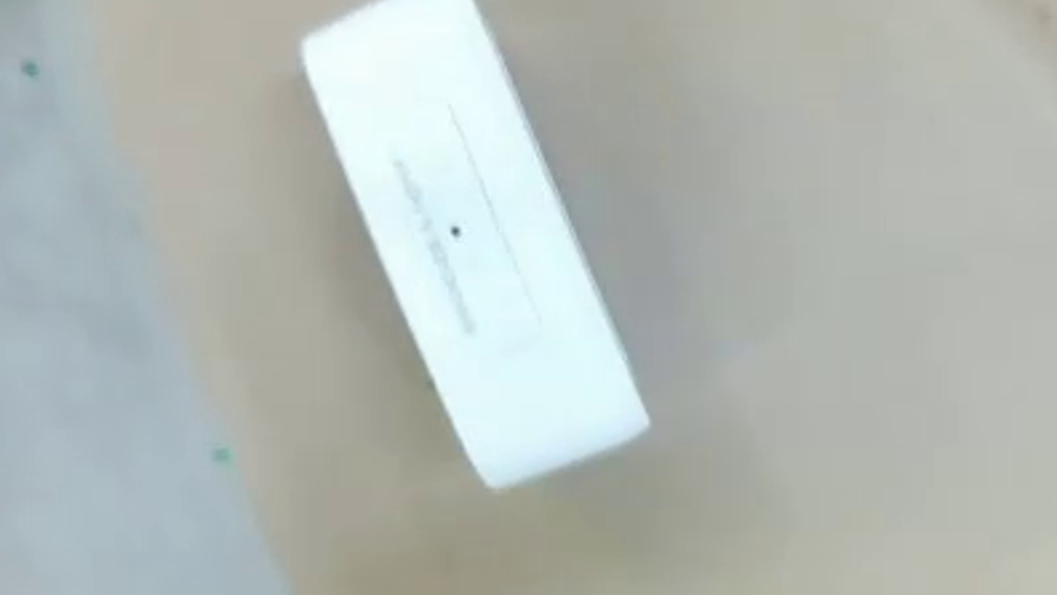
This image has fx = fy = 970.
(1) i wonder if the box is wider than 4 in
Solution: No.
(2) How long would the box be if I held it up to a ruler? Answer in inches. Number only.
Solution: 5.3
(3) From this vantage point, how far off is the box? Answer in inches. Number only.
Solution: 9.5
